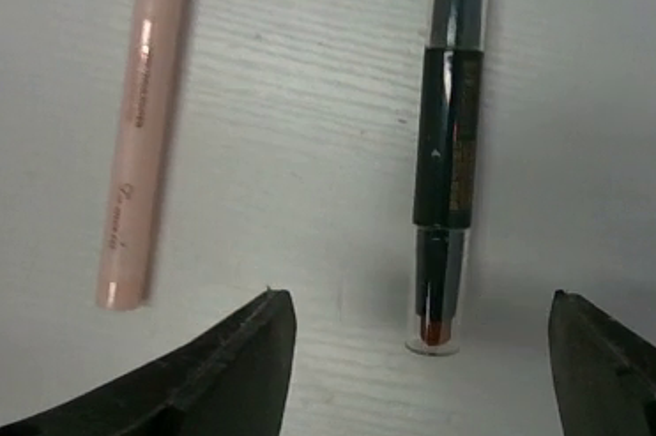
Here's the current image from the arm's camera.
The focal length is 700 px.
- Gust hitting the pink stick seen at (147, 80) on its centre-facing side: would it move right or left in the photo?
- Left.
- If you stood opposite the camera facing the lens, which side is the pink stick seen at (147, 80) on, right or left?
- Right.
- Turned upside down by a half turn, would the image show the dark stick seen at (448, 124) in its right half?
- No.
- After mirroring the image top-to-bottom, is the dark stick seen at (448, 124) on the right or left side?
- Right.
